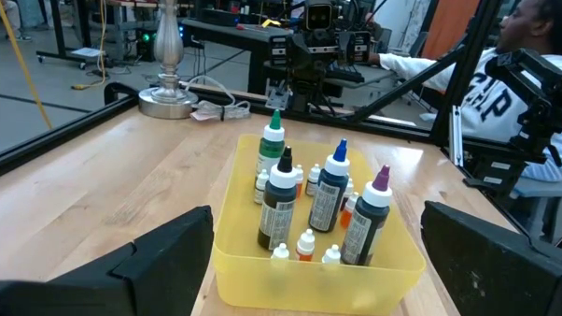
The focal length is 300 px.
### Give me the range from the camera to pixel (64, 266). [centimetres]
Maybe 28.0 centimetres.

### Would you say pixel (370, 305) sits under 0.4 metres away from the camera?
Yes

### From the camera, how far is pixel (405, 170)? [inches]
Pixel (405, 170) sits about 23.1 inches away.

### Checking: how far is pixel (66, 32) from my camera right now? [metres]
It's 3.936 metres away.

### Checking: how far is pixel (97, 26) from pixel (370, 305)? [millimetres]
About 4507 millimetres.

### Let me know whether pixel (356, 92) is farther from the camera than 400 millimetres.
Yes

